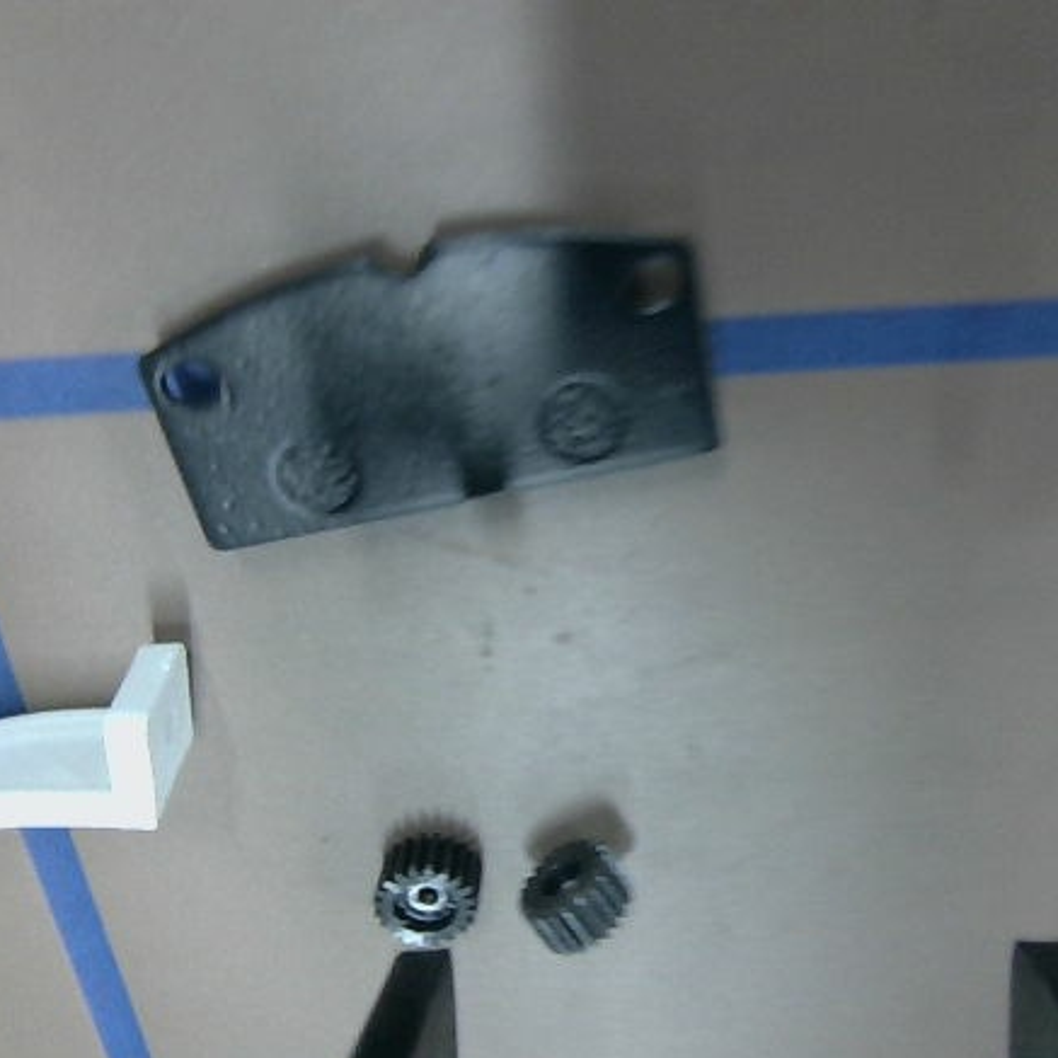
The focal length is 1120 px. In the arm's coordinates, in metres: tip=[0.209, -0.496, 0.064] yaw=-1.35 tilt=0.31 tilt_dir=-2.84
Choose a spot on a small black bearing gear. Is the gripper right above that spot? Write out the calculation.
Small black bearing gear: at (577, 889)
Going straight down, the gripper lands at: (693, 727)
Error right in the image ≈ -0.024 m
Error up in the image ≈ -0.031 m
Image right, in the arm's axes = (cos(yaw), sin(yaw)) = (cos(-1.35), sin(-1.35)) = (0.219, -0.976)
Image up, in the arm's axes = (-sin(yaw), cos(yaw)) = (0.976, 0.219)
Move = error right × image right + error up × image up = -0.024 × (0.219, -0.976) + (-0.031) × (0.976, 0.219) = (-0.036, 0.017) m
Target = tip + move = (0.209, -0.496) + (-0.036, 0.017) = (0.173, -0.479) m
Distance to move = √((-0.036)² + 0.017²) = 0.040 m
Lined up (within 0.02 m)? 0.040 ≥ 0.02, so no
